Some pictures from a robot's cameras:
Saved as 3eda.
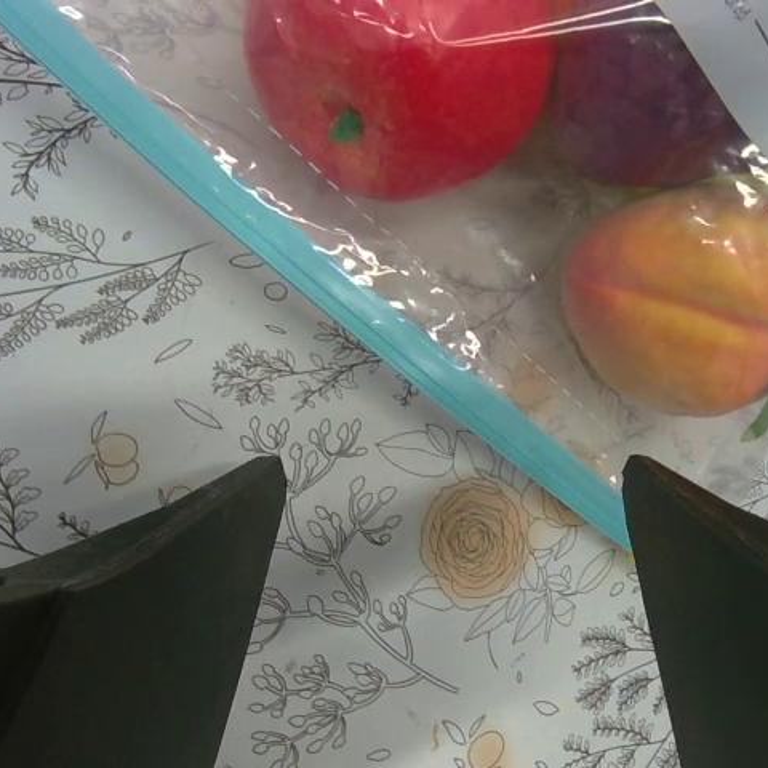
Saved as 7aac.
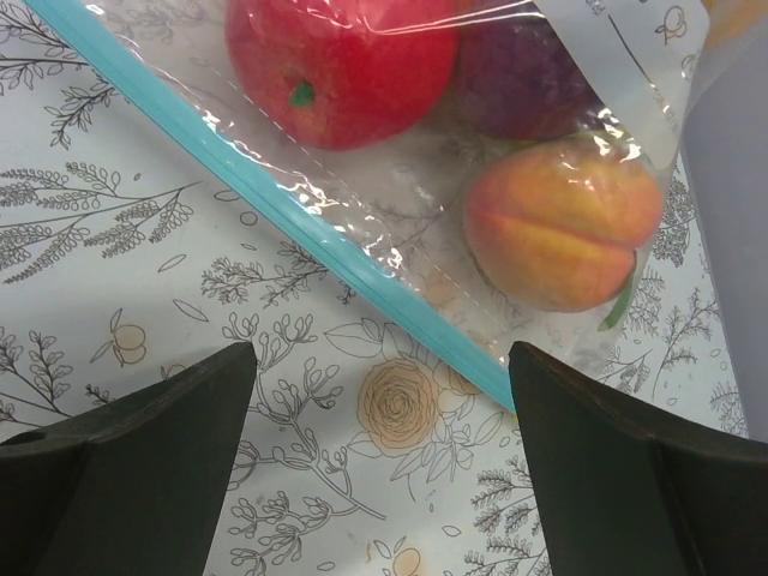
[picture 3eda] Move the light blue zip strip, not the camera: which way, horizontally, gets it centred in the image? right
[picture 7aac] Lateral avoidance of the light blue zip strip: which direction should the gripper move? right
